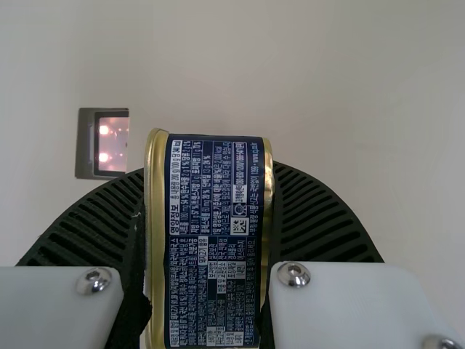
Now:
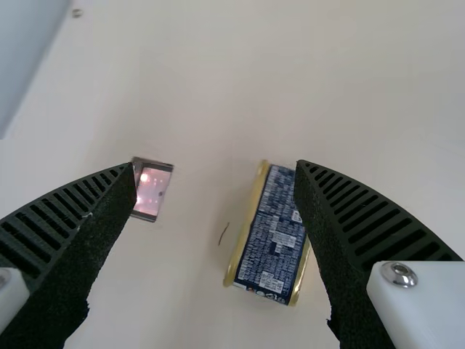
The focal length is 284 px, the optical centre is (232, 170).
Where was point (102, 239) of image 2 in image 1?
on the gripper
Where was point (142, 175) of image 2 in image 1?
[101, 127]
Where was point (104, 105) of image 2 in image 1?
[37, 52]
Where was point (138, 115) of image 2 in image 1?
[80, 57]
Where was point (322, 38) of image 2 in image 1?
out of view
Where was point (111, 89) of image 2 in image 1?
[39, 29]
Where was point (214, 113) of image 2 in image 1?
[170, 34]
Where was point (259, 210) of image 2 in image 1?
moved
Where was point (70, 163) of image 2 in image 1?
[18, 132]
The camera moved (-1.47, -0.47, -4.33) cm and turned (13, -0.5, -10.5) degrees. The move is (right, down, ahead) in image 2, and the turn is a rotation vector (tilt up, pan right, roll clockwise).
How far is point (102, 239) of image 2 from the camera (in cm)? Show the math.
Match in image 1: it moves with the camera, so can't triangulate
Depth by eye ≈ 10.4 cm
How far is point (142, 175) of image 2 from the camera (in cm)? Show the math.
Match in image 1: (101, 127)
Lens distortion: small
With the camera's turn undone = (101, 127) rotated by (-13, 0.5, 10.5) degrees = (110, 169)
Parallax in x = 110 − 142 = -32 px
Pixels from centre = 110 − 232 = -122 px
Depth = (focal length × move right − pixels from centre × move ahead) ÷ parallax = (284 × (-1.47) − (-122) × (-4.33)) ÷ (-32) = (-417.48 − 528.26) ÷ (-32) = -945.74 ÷ (-32) = 29.6 cm
